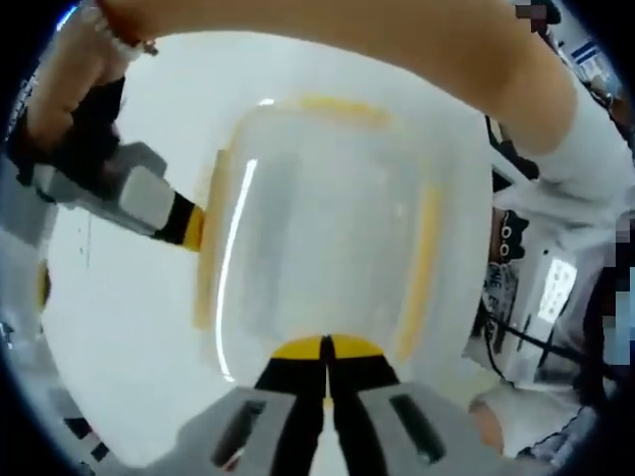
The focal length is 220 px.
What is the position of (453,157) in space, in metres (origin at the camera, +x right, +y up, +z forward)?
(0.158, 0.094, 0.202)

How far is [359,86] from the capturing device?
7.84 inches

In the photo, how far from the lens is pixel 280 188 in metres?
0.197

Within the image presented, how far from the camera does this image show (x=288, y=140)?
0.197 meters

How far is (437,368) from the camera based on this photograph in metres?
0.203

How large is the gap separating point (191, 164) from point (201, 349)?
0.206 m

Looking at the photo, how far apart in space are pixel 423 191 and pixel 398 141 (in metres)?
0.060

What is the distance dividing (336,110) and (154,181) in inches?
7.65

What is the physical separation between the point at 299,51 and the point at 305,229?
23.2cm

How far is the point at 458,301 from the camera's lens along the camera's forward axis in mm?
203

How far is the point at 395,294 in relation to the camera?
20.0 cm

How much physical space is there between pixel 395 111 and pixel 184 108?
255 mm

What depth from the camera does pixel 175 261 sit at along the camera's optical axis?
0.639 feet

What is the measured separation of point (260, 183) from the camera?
0.197m

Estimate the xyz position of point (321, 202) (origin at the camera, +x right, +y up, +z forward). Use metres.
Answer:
(0.004, 0.033, 0.198)

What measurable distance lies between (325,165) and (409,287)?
0.148 m

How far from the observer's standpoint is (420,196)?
0.201 meters

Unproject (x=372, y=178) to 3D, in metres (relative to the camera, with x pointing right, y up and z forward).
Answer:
(0.054, 0.058, 0.200)
